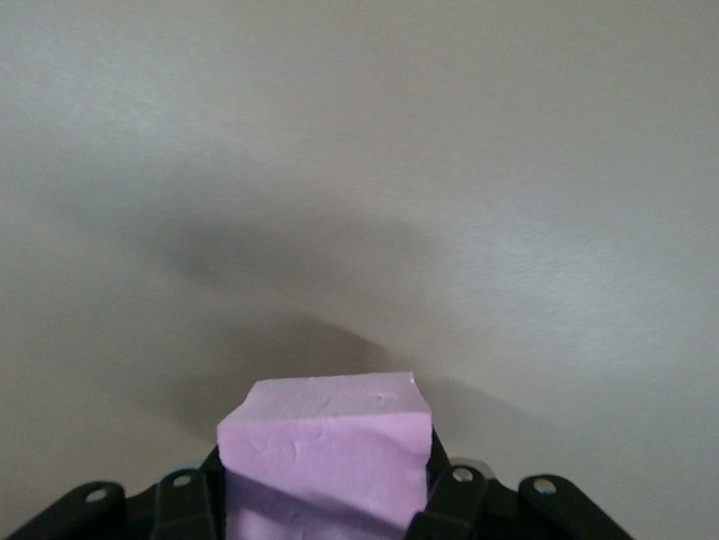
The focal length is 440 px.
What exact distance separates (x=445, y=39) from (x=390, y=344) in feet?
0.475

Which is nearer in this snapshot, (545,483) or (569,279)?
(545,483)

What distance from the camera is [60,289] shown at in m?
0.220

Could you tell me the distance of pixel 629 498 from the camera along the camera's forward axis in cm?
20.4

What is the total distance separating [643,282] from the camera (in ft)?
0.652

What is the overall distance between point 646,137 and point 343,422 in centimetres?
18.4

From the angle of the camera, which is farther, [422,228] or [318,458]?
[422,228]

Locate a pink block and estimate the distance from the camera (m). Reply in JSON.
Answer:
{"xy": [328, 455], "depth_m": 0.119}

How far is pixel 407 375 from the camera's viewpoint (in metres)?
0.169

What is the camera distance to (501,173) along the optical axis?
0.660ft

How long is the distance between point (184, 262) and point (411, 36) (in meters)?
0.153

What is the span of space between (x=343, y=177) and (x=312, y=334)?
77 mm

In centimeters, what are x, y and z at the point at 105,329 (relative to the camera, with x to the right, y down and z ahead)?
(-13.1, 2.9, 21.9)

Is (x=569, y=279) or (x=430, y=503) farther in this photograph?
(x=569, y=279)

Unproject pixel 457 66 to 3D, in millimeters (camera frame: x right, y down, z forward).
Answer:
(44, -95, 200)

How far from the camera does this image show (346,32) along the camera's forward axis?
0.667ft

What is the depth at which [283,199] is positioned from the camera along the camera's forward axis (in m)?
0.209

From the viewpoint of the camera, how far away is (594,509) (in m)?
0.098
